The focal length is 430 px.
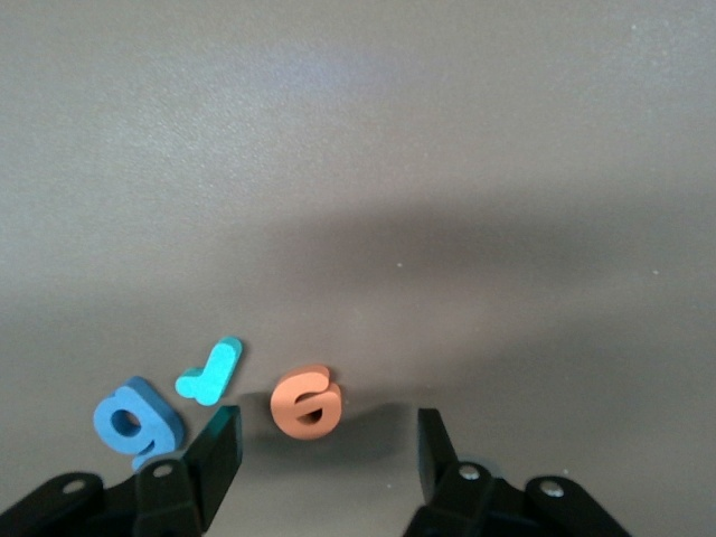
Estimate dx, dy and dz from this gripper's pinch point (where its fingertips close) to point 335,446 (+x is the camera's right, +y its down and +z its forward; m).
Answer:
(0.001, 0.009, 0.004)

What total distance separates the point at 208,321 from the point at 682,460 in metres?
0.191

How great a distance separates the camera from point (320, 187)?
15.1 centimetres

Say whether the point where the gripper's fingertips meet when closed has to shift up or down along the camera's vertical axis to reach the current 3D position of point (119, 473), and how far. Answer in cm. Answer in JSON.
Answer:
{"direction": "down", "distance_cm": 2.1}

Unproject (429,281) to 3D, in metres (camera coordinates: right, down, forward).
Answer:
(0.025, 0.004, 0.156)

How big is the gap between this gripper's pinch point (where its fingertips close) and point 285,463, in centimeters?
2.5

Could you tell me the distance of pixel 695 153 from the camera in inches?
5.81

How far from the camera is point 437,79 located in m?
0.144

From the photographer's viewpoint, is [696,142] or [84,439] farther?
[84,439]

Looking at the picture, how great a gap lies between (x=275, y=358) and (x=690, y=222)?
157 millimetres

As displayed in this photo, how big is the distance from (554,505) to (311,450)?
9.6 centimetres

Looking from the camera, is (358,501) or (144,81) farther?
(358,501)

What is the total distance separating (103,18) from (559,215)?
0.551 feet

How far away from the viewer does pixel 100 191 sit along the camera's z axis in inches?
5.96

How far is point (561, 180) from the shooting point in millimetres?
150

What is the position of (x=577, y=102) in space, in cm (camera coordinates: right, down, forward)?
(7.3, -5.7, 14.5)

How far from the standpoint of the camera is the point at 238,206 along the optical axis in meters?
0.152

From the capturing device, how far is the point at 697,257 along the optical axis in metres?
0.154

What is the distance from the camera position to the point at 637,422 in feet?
0.542

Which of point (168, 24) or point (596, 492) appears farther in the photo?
point (596, 492)

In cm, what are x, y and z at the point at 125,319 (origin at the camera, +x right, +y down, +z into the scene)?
(-8.7, 1.8, 15.9)

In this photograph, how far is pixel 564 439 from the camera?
0.167 meters

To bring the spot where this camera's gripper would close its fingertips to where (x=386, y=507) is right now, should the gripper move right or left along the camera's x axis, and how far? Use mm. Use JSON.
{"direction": "right", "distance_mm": 21}

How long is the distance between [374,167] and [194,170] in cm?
6.3

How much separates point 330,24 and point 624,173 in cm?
11.2
